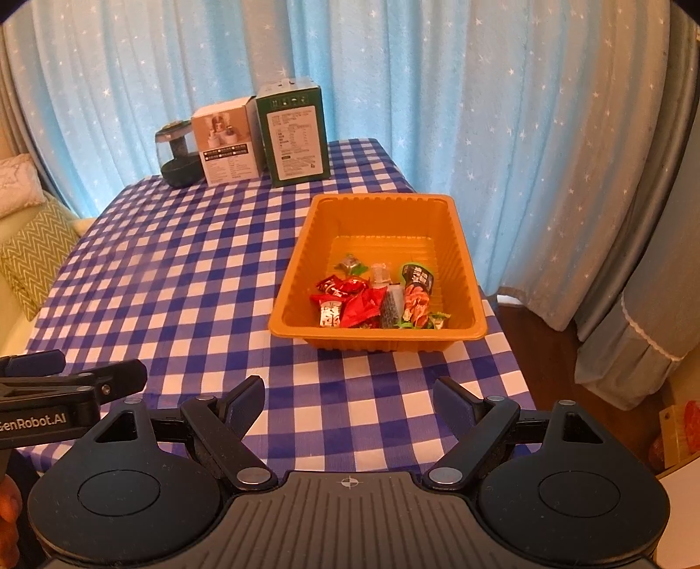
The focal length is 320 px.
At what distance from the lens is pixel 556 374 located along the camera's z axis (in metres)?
1.108

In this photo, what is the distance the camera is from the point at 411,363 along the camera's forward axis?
1.142 ft

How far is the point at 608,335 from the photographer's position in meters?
0.924

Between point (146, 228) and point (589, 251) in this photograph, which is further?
point (589, 251)

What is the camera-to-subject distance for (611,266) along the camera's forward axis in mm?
931

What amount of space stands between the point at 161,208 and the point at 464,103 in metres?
0.829

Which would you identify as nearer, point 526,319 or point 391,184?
point 391,184

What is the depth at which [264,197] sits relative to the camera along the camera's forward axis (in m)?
0.624

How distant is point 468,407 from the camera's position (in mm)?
94

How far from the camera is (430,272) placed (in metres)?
0.446

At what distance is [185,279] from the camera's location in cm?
47.5

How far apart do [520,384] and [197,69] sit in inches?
43.37

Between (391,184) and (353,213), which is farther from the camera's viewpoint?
(391,184)

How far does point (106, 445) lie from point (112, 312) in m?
0.505

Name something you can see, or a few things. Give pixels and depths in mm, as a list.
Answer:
- orange tray [298, 280]: 373 mm

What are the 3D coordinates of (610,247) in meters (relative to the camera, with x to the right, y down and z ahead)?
(0.926, -0.197, 0.877)

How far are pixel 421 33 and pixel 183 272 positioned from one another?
2.685ft

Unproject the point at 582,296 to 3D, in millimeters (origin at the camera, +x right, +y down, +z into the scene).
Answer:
(924, -26, 1059)
